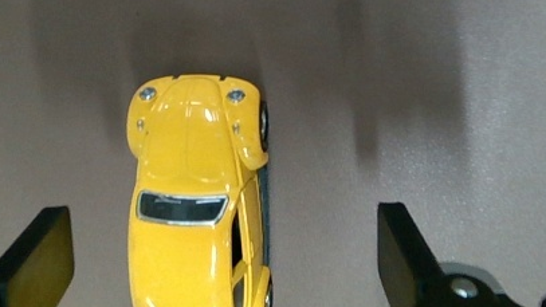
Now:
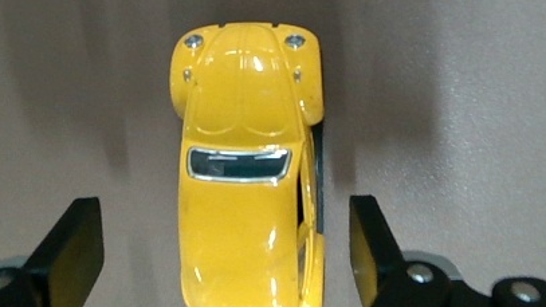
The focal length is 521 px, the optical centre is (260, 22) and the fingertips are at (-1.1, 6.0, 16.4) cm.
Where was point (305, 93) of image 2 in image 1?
[243, 143]
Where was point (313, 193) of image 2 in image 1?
[254, 231]
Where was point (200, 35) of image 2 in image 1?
[154, 87]
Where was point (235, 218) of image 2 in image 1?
[178, 257]
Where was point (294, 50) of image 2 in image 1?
[234, 104]
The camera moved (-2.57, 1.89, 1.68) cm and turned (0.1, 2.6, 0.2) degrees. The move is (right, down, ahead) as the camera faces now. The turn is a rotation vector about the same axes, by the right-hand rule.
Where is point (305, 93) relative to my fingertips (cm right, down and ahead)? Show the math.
Same point in image 1: (243, 143)
Lens distortion: small
Corrected for the turn = (243, 143) rotated by (-0.1, -2.6, -0.2) degrees = (220, 144)
Disparity in x = 220 - 305 = -85 px
Pixels from centre = 220 - 260 = -40 px
Depth = (focal length * move right - pixels from centre * move ahead) / disparity = (521 * (-2.57) - (-40) * 1.68) / (-85) = (-1338.97 - (-67.2)) / (-85) = -1271.77 / (-85) = 15.0 cm
Right of the camera = (x - centre x) * depth / focal length = (305 - 260) * 15.0 / 521 = 1.3 cm
Down from the camera = (y - centre y) * depth / focal length = (93 - 22) * 15.0 / 521 = 2.0 cm
From the fingertips = (right, down, depth) - fingertips = (1.3, 2.0, 15.0) - (-1.1, 6.0, 16.4) = (2.4, -4.0, -1.4) cm
Would the fingertips close on that exact spot? no
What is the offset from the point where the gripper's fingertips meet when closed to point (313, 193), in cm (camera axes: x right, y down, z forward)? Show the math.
Same point in image 1: (254, 231)
Lens distortion: small
Corrected for the turn = (254, 231) rotated by (-0.1, -2.6, -0.2) degrees = (231, 232)
Disparity in x = 231 - 313 = -82 px
Pixels from centre = 231 - 260 = -29 px
Depth = (focal length * move right - pixels from centre * move ahead) / disparity = (521 * (-2.57) - (-29) * 1.68) / (-82) = (-1338.97 - (-48.72)) / (-82) = -1290.25 / (-82) = 15.7 cm
Right of the camera = (x - centre x) * depth / focal length = (313 - 260) * 15.7 / 521 = 1.6 cm
Down from the camera = (y - centre y) * depth / focal length = (193 - 22) * 15.7 / 521 = 5.2 cm
From the fingertips = (right, down, depth) - fingertips = (1.6, 5.2, 15.7) - (-1.1, 6.0, 16.4) = (2.7, -0.8, -0.7) cm
Would the fingertips close on that exact spot? maybe
